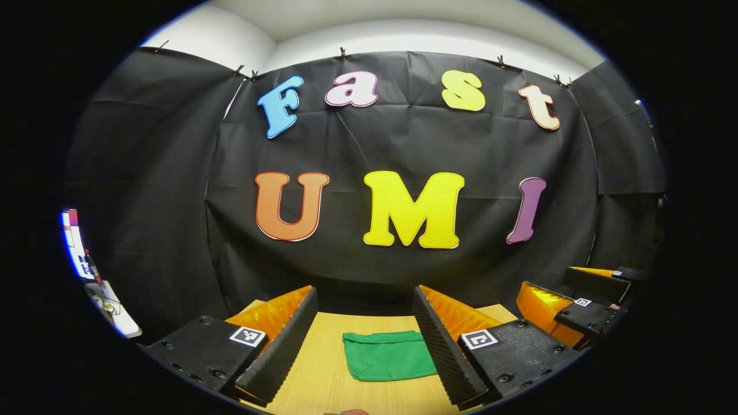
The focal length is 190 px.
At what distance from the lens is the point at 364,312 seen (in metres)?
0.596

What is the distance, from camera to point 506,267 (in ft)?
1.900

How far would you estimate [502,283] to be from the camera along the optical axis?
1.909 ft

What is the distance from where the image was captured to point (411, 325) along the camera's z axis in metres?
0.507

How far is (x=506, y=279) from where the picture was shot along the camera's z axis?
22.69 inches

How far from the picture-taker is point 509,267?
573 millimetres

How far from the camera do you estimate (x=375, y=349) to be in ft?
1.264
